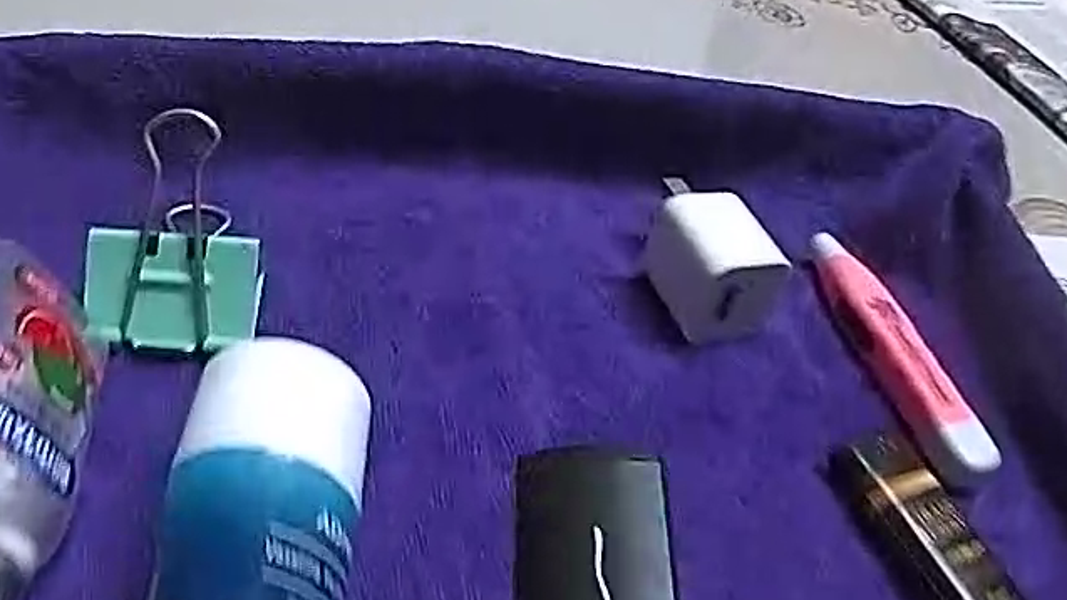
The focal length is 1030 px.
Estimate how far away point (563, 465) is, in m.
0.134
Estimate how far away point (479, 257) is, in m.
0.265
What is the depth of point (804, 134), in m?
0.304
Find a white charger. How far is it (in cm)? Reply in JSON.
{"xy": [714, 265], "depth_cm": 24.7}
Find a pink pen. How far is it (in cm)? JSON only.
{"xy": [890, 347], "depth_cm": 26.7}
